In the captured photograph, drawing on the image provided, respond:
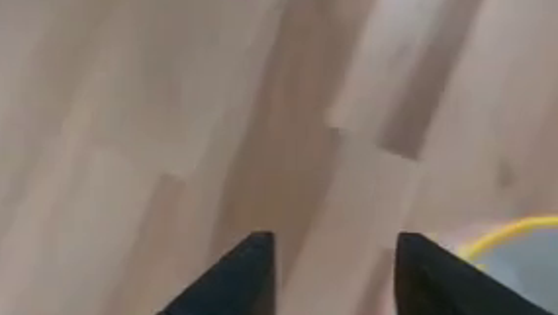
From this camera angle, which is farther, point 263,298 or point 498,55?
point 498,55

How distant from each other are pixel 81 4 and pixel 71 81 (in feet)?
0.11

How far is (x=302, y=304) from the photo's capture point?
0.895ft

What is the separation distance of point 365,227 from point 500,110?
0.260 feet

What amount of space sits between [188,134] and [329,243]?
7.8 cm

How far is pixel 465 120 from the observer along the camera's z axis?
0.28 metres

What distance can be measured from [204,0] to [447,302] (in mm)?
228

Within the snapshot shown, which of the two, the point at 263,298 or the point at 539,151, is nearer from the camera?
the point at 263,298

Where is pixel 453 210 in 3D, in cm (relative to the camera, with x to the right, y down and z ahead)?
(7.6, 2.3, 27.5)

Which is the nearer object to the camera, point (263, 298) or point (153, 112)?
point (263, 298)

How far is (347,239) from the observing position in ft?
0.90

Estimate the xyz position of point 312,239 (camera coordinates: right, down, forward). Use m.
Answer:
(0.014, 0.035, 0.275)

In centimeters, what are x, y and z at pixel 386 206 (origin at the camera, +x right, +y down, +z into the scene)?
(4.7, 2.1, 27.6)

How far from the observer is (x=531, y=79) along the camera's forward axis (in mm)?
279

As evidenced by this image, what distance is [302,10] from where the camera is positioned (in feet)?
0.93

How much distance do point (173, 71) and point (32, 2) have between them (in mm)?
71

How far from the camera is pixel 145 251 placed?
275 millimetres

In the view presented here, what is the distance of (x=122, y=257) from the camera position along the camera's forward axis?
0.901ft

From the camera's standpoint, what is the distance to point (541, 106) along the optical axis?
27.9 cm

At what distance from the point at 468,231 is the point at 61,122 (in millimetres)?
184

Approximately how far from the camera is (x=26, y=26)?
0.927 feet
